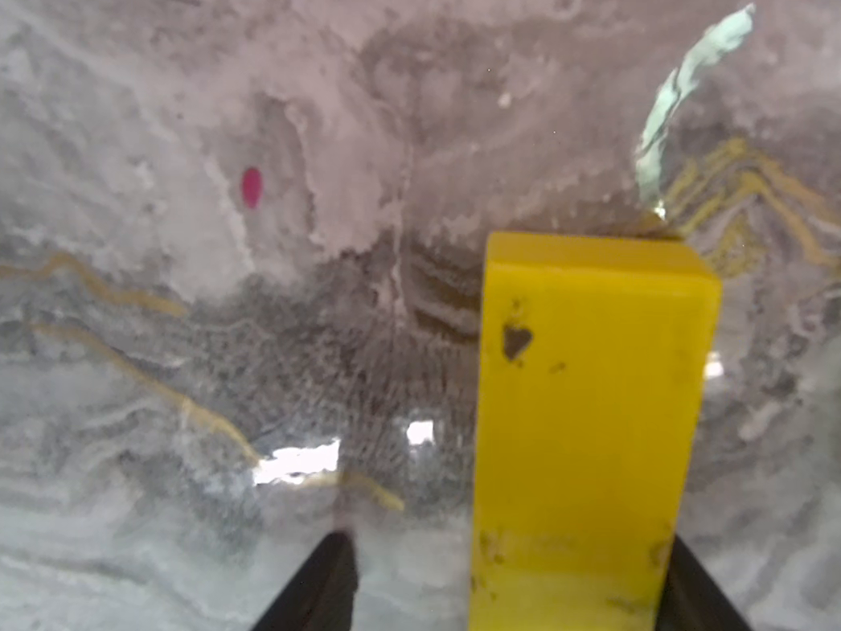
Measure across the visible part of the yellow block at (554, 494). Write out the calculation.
Actual size ≈ 2.8 cm
Edges: (474, 490), (678, 501)
Apparent size = √((678 - 474)² + (501 - 490)²) = 204 px
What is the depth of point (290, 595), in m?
0.080
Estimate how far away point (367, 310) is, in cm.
8.1
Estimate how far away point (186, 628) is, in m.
0.102
